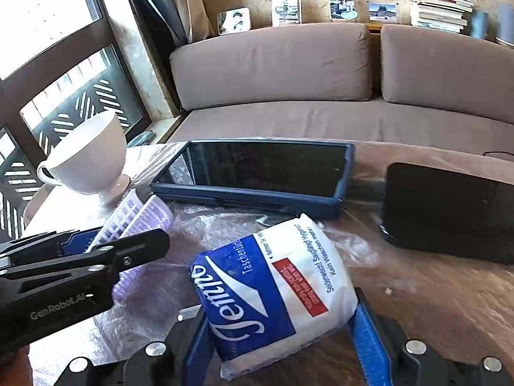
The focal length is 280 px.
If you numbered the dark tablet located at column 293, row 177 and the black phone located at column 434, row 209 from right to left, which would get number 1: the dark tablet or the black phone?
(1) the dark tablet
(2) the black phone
2
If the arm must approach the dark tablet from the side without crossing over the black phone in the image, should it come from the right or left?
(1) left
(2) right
1
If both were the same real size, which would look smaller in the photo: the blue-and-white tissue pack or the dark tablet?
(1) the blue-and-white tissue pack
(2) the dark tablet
2
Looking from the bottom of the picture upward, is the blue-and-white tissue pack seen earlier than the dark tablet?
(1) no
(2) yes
2
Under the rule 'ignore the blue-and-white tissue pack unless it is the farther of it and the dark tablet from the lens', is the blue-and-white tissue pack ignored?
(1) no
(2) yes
2
